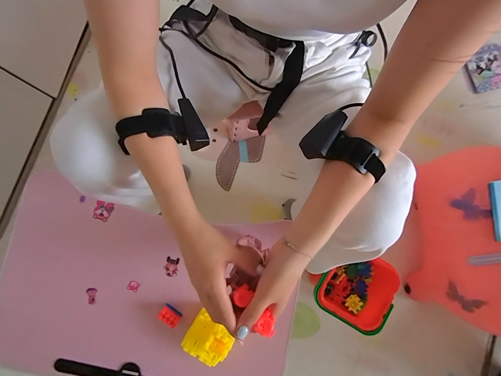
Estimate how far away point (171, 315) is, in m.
0.451
